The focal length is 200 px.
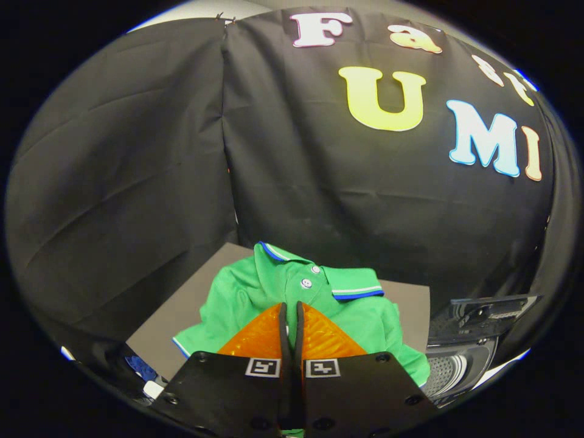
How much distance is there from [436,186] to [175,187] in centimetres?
95.6

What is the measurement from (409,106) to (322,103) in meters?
0.318

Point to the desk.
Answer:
(171, 319)

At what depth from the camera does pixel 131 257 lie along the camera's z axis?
52.8 centimetres

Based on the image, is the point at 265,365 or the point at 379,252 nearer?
the point at 265,365

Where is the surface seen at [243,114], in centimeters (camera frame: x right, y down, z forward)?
(-19.0, -46.9, 66.4)

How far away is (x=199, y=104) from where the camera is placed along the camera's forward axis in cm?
57.0

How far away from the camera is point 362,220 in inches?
30.38

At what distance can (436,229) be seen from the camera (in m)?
0.654

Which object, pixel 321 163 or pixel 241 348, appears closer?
pixel 241 348

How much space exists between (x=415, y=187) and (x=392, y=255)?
35.9 cm

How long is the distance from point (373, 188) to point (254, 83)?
662mm

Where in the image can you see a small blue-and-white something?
(143, 374)

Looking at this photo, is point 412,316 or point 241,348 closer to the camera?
point 241,348

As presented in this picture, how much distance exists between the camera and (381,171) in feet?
2.166

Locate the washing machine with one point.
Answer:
(465, 359)

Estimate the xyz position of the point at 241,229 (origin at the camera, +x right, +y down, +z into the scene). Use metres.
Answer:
(-0.246, 0.058, 0.955)

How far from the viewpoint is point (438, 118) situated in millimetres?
477

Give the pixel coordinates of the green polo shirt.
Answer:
[243,292]

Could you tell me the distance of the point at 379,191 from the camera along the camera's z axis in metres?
0.695

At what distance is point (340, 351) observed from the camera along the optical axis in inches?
2.97
